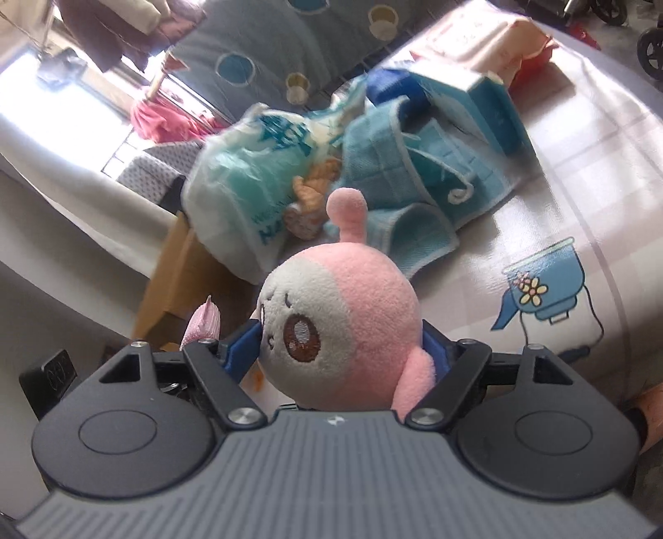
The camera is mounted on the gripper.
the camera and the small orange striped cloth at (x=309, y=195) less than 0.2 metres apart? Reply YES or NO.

NO

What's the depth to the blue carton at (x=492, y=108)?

0.182 metres

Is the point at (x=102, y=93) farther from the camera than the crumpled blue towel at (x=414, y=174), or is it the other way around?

the point at (x=102, y=93)

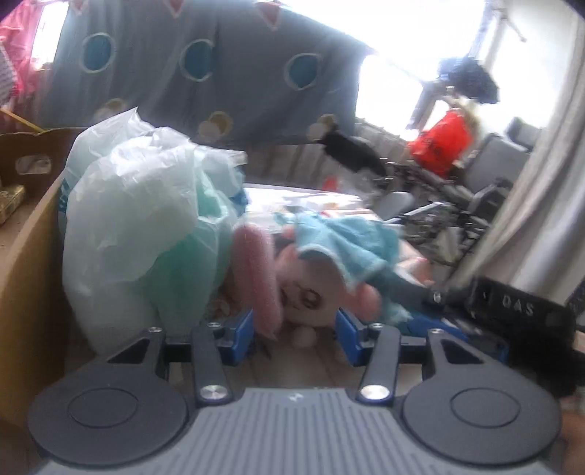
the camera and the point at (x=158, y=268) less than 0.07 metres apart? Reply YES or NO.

NO

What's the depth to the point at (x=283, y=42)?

1.110 metres

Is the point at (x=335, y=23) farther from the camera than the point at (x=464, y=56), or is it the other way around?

the point at (x=335, y=23)

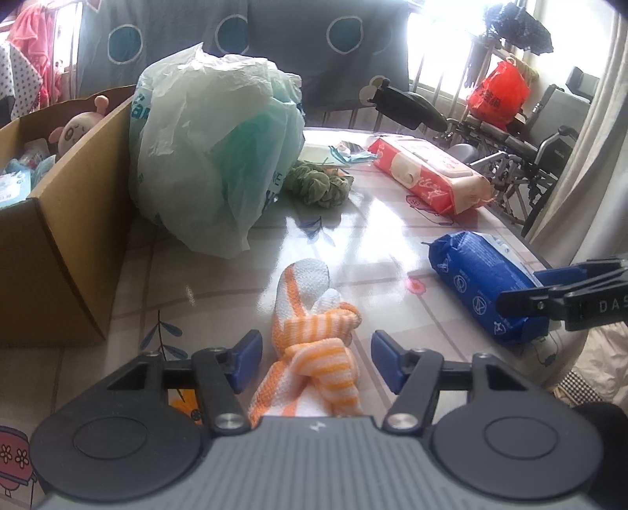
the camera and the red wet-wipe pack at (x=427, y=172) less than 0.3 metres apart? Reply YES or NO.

NO

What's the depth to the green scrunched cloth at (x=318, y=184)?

0.325 metres

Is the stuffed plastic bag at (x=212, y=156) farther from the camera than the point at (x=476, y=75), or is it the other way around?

the point at (x=476, y=75)

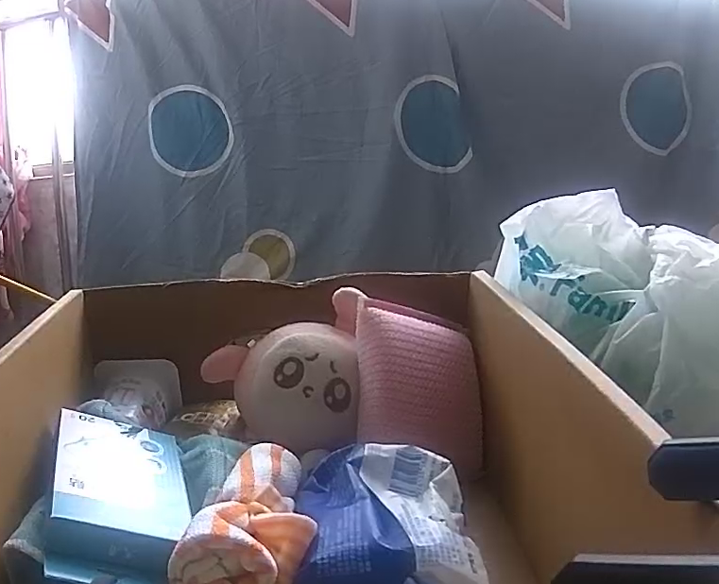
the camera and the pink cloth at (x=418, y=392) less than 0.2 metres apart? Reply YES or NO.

NO

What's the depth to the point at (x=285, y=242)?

1.674 metres

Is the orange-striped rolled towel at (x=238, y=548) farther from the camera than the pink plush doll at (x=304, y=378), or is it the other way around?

the pink plush doll

